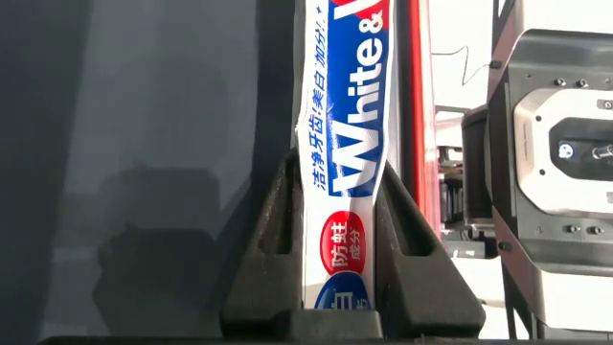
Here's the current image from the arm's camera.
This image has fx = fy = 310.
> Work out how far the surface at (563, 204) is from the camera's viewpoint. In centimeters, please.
Roughly 35.1 centimeters.
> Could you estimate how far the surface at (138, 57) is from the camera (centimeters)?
Roughly 14.6 centimeters.
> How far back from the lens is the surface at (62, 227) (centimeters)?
Roughly 13.2 centimeters.
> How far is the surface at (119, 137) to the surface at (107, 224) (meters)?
Roughly 0.039 meters.
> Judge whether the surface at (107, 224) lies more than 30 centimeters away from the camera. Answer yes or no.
No.
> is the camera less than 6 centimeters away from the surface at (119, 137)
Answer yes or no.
No.
